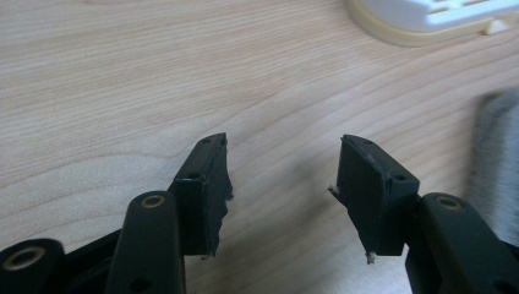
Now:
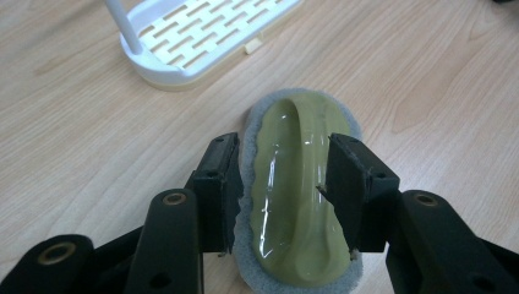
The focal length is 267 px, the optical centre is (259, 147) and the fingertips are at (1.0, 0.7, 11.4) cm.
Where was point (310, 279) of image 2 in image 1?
out of view
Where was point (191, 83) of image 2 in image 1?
[418, 38]
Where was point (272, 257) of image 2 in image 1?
out of view
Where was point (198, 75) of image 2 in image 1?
[435, 29]
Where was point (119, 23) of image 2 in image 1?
out of view
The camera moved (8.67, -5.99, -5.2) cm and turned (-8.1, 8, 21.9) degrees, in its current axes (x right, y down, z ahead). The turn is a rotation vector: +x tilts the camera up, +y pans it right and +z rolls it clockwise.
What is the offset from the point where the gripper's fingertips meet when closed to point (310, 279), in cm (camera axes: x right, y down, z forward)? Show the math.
Same point in image 1: out of view, so can't triangulate
Depth ≈ 13.2 cm
Right of the camera = (x − centre x) × depth ÷ focal length = (310 − 259) × 13.2 ÷ 267 = 2.5 cm
Down from the camera = (y − centre y) × depth ÷ focal length = (279 − 147) × 13.2 ÷ 267 = 6.5 cm
Offset = (right, down, depth) − fingertips = (2.5, 6.5, 13.2) − (1.0, 0.7, 11.4) = (1.5, 5.8, 1.8) cm
Between the fingers? no
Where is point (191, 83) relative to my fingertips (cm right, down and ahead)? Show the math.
Same point in image 1: (418, 38)
Lens distortion: small
Without the rotation = (418, 38) rotated by (8.1, -8, -21.9) degrees = (324, -47)
Disparity in x = 324 − 191 = 133 px
Pixels from centre = 324 − 259 = 65 px
Depth = (focal length × move right − pixels from centre × move ahead) ÷ disparity = (267 × 8.67 − 65 × (-5.2)) ÷ 133 = (2314.89 − (-338)) ÷ 133 = 2652.89 ÷ 133 = 19.9 cm
Right of the camera = (x − centre x) × depth ÷ focal length = (191 − 259) × 19.9 ÷ 267 = -5.1 cm
Down from the camera = (y − centre y) × depth ÷ focal length = (83 − 147) × 19.9 ÷ 267 = -4.8 cm
Offset = (right, down, depth) − fingertips = (-5.1, -4.8, 19.9) − (1.0, 0.7, 11.4) = (-6.1, -5.5, 8.5) cm
Between the fingers? no
